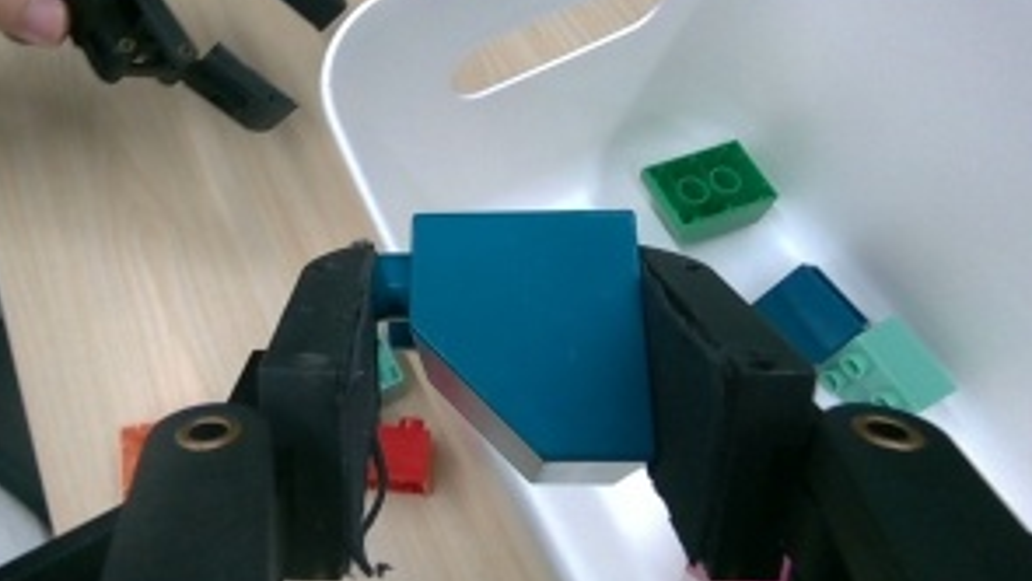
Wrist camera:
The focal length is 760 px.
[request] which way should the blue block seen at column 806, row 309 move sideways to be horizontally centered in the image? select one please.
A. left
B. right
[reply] A
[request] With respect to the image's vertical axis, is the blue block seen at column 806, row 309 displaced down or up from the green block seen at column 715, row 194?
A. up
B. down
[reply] B
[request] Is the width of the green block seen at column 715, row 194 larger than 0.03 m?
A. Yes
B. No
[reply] A
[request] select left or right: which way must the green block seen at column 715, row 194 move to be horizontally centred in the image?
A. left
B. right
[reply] A
